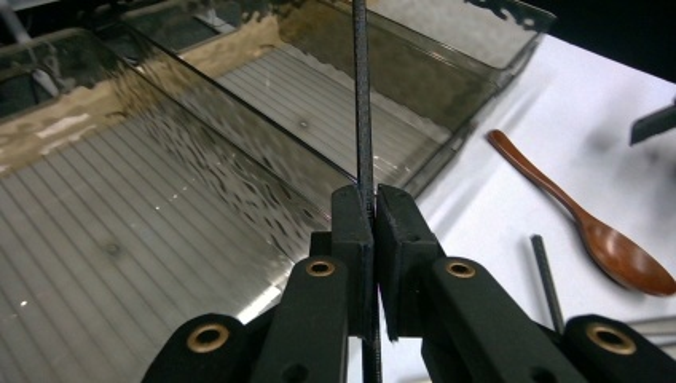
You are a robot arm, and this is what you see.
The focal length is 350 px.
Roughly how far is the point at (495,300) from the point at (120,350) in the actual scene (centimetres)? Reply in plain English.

The distance from the point at (495,300) to the point at (120,350) is 20.8 cm.

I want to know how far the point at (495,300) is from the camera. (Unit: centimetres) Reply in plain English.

In camera coordinates, the point at (495,300) has a depth of 6.2 cm.

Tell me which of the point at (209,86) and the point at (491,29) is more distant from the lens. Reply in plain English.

Ranking the point at (209,86) and the point at (491,29) by depth, the farther comes out as the point at (491,29).

